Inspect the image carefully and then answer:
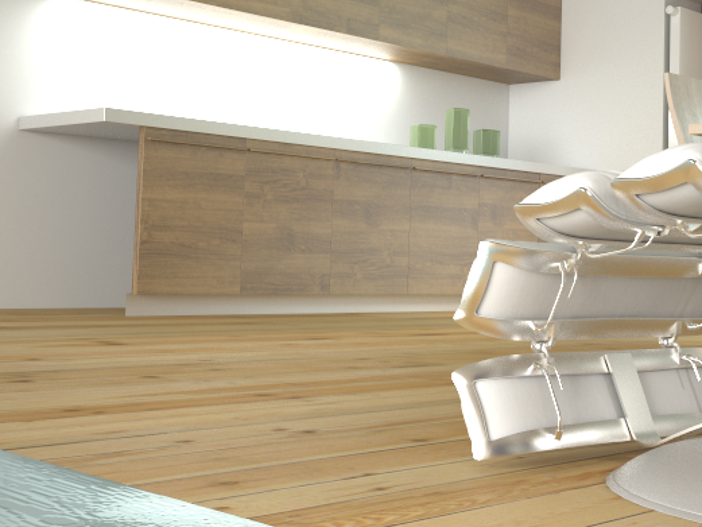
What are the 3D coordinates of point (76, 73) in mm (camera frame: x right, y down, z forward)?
(-1198, -829, 5186)

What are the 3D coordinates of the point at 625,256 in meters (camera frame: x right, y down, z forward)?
(0.39, -0.01, 1.67)

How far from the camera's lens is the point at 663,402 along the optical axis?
1.77 m

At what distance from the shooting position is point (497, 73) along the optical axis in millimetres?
6860

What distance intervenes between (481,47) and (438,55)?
0.32 meters

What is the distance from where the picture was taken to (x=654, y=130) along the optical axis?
6.56 meters

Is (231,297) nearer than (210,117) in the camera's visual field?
Yes

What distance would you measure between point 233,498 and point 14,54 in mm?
4004

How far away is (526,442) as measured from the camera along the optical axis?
61.9 inches

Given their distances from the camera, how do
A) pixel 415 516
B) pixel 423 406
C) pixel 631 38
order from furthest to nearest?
pixel 631 38, pixel 423 406, pixel 415 516

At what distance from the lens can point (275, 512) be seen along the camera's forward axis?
1.29 metres

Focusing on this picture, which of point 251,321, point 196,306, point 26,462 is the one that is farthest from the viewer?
point 196,306

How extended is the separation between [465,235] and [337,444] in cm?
436

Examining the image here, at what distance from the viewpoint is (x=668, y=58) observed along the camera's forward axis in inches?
258

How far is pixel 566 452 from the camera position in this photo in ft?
5.73

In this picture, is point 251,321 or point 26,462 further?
point 251,321

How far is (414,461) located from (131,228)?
156 inches

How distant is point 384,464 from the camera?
1602 millimetres

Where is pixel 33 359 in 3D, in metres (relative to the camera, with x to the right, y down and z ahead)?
(-0.76, 0.22, 2.89)

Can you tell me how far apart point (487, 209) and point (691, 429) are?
181 inches

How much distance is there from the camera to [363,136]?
6420 mm

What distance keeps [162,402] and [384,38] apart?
4086 mm

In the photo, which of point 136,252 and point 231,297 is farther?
point 231,297
